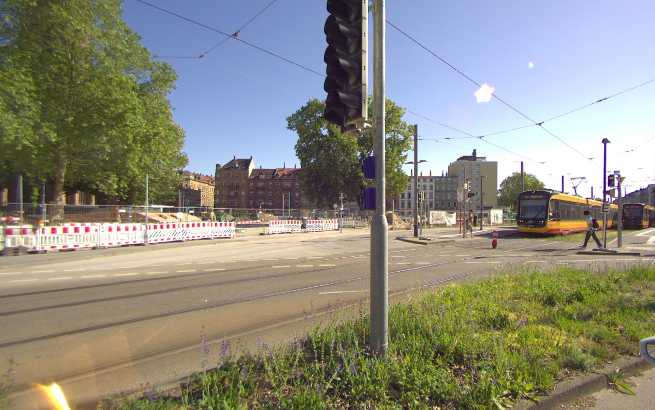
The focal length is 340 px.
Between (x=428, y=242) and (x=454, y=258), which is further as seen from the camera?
(x=428, y=242)

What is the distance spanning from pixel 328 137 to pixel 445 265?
41039 millimetres

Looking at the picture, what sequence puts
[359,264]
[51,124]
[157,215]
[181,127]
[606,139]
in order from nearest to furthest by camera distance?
[359,264], [606,139], [51,124], [181,127], [157,215]

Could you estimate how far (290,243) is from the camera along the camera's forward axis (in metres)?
16.4

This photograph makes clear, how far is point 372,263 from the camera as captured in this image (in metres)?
9.83

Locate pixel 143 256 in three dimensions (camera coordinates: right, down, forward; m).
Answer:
(-6.52, 1.65, 11.75)

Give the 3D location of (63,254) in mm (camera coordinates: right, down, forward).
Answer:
(-9369, 1586, 11818)

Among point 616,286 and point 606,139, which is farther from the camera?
point 606,139

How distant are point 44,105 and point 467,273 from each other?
99.0ft

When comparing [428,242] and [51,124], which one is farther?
[51,124]

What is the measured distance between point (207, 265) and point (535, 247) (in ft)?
45.4

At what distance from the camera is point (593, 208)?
14427 mm

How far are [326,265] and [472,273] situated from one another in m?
3.87

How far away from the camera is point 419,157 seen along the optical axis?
22209 mm

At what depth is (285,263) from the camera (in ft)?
32.0

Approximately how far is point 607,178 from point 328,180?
37415mm

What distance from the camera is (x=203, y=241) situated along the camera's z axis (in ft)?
60.7

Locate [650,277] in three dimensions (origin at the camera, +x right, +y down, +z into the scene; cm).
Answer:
(641, 135, 673)

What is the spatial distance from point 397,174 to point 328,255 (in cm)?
4595

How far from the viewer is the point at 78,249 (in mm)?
13825

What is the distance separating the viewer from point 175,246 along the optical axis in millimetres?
15866

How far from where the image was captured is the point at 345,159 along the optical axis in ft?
162

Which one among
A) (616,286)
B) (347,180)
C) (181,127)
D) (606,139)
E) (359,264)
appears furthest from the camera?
(347,180)
